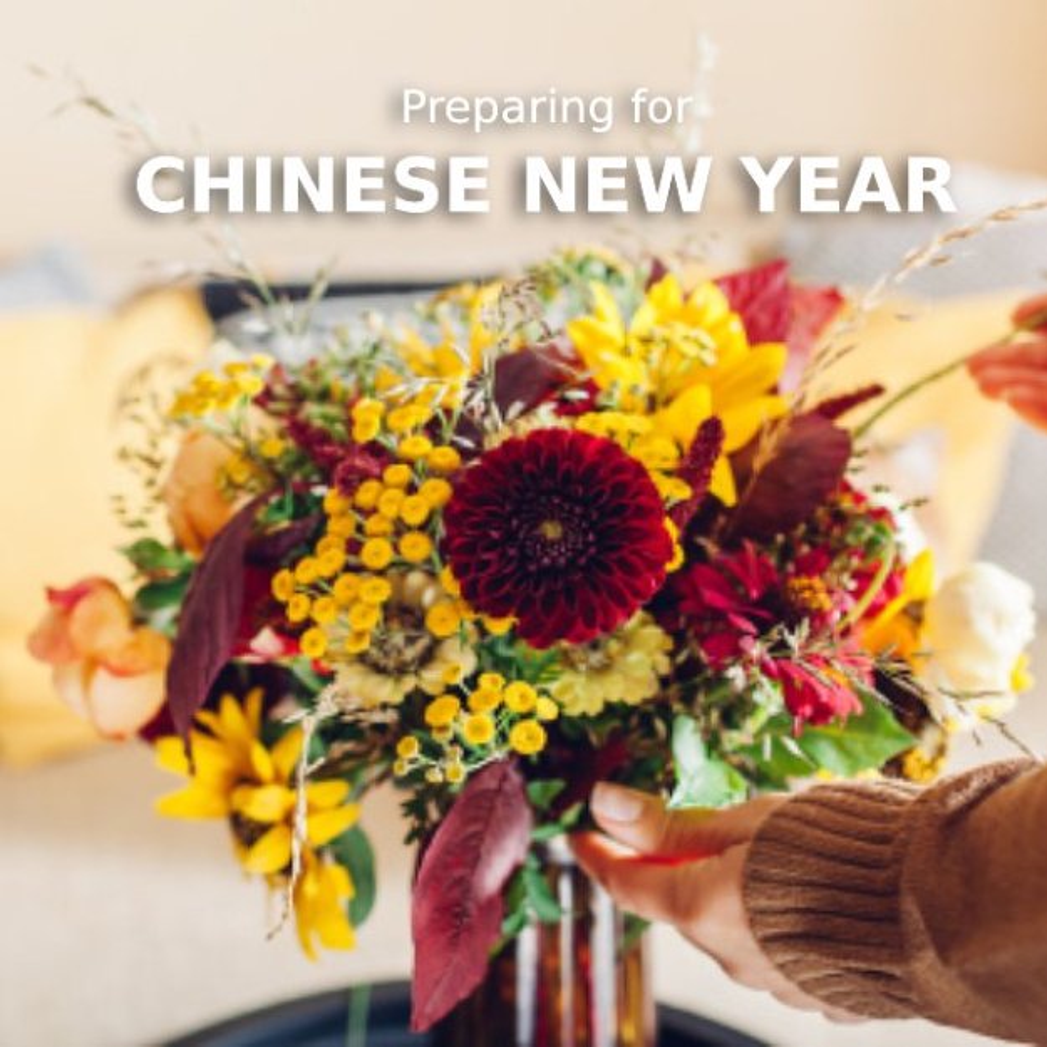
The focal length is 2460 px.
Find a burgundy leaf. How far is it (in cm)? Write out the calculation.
Position in the image: (464, 888)
Endpoints: (421, 1029), (505, 761)
Size in pixels = √((505 − 421)² + (1029 − 761)²) = 281 px
True size ≈ 10.4 cm
Depth = focal length × true size ÷ size in pixels = 2460 × 10.4 ÷ 281 = 91.0 cm
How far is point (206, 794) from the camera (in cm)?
97.4
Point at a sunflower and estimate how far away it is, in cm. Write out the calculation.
Position in the image: (267, 809)
Endpoints: (196, 716), (350, 947)
Size in pixels = √((350 − 196)² + (947 − 716)²) = 278 px
True size ≈ 10.9 cm
Depth = focal length × true size ÷ size in pixels = 2460 × 10.9 ÷ 278 = 96.5 cm
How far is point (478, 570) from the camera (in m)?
0.84
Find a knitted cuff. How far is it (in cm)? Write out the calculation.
Position in the image: (835, 895)
Endpoints: (823, 786), (851, 1012)
Size in pixels = √((851 − 823)² + (1012 − 786)²) = 228 px
True size ≈ 8.2 cm
Depth = focal length × true size ÷ size in pixels = 2460 × 8.2 ÷ 228 = 88.5 cm
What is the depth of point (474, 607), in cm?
85.4
